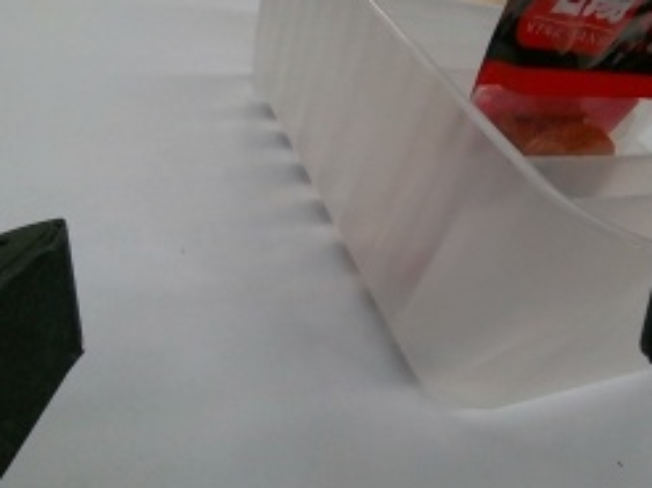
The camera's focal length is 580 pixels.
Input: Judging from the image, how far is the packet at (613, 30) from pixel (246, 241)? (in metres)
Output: ~0.144 m.
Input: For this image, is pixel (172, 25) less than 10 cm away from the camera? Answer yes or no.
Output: No.
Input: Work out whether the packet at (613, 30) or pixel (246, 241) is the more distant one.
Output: Pixel (246, 241).
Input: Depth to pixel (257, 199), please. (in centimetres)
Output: ~23.9 cm.
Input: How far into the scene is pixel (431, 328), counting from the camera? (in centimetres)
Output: ~17.8 cm.
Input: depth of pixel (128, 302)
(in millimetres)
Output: ~186 mm.
